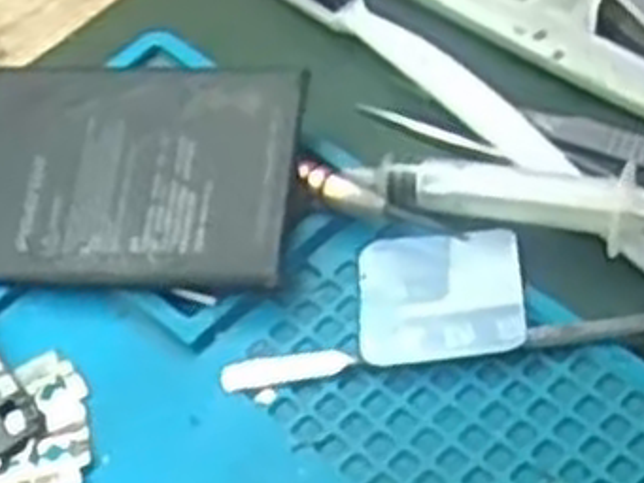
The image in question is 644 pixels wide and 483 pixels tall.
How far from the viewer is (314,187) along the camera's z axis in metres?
0.36

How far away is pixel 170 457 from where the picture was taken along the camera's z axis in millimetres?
334

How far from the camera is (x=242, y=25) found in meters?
0.42

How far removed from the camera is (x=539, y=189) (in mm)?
353

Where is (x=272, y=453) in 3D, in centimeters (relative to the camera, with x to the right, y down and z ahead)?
(-1.2, 5.1, 33.2)

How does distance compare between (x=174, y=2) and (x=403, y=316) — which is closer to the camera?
(x=403, y=316)

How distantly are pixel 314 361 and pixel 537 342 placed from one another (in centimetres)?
5.5

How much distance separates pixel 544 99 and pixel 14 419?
16.8 centimetres

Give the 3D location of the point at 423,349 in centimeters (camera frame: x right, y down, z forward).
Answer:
(2.5, 2.7, 34.2)

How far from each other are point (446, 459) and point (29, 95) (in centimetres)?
15.1

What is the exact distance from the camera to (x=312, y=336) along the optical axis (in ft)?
1.15

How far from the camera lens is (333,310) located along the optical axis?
0.35 meters

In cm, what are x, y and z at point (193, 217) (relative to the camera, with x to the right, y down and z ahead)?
(-3.3, -0.6, 35.7)

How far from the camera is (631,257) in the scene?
351 millimetres

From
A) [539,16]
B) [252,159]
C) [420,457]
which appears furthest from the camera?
[539,16]

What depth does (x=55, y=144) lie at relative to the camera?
375mm

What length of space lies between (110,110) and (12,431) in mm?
91

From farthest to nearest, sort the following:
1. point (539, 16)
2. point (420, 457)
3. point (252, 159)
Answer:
point (539, 16) > point (252, 159) > point (420, 457)

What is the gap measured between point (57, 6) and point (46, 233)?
10.3cm

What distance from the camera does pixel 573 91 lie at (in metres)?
0.39

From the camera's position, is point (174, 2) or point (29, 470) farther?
point (174, 2)

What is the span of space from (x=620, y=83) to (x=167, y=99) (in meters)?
0.12

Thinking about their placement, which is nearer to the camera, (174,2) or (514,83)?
(514,83)
